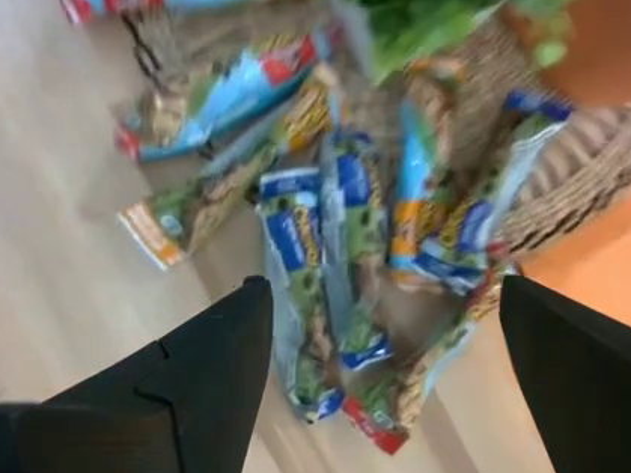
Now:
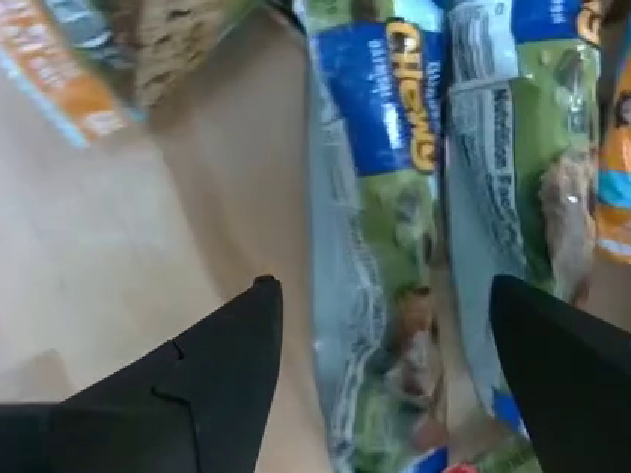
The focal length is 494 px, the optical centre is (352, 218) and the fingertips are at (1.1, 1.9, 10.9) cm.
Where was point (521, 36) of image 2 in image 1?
[347, 205]
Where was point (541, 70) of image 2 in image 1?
[354, 218]
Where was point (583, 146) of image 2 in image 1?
[374, 248]
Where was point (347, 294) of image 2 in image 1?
[287, 323]
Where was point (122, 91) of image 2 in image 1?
[184, 247]
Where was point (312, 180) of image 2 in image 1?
[268, 274]
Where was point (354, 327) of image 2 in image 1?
[292, 336]
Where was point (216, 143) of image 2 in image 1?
[219, 259]
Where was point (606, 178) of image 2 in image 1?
[392, 258]
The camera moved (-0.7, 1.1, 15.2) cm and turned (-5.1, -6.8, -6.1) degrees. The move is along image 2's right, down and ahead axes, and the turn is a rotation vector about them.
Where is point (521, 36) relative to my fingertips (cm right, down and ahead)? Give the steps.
Match in image 1: (347, 205)
Lens distortion: small
Corrected for the turn = (347, 205) rotated by (5.1, 6.8, 6.1) degrees = (410, 163)
Shift in y = 163 - 36 = 127 px
Pixels from centre = 163 - 218 = -55 px
Depth = (focal length · move down - pixels from centre · move ahead) / shift = (494 · 1.1 - (-55) · 15.2) / 127 = (543.4 - (-836)) / 127 = 1379.4 / 127 = 10.9 cm
Right of the camera = (x - centre x) · depth / focal length = (521 - 352) · 10.9 / 494 = 3.7 cm
Down from the camera = (y - centre y) · depth / focal length = (36 - 218) · 10.9 / 494 = -4.0 cm
Offset = (right, down, depth) - fingertips = (3.7, -4.0, 10.9) - (1.1, 1.9, 10.9) = (2.6, -5.9, 0.0) cm
Is that point where the fingertips would close? no
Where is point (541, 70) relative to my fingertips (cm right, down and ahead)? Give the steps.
Match in image 1: (354, 218)
Lens distortion: small
Corrected for the turn = (354, 218) rotated by (5.1, 6.8, 6.1) degrees = (415, 177)
Shift in x = 415 - 541 = -126 px
Pixels from centre = 415 - 352 = 63 px
Depth = (focal length · move right - pixels from centre · move ahead) / shift = (494 · (-0.7) - 63 · 15.2) / (-126) = (-345.8 - 957.6) / (-126) = -1303.4 / (-126) = 10.3 cm
Right of the camera = (x - centre x) · depth / focal length = (541 - 352) · 10.3 / 494 = 3.9 cm
Down from the camera = (y - centre y) · depth / focal length = (70 - 218) · 10.3 / 494 = -3.1 cm
Offset = (right, down, depth) - fingertips = (3.9, -3.1, 10.3) - (1.1, 1.9, 10.9) = (2.8, -5.0, -0.6) cm
Is that point where the fingertips would close? no
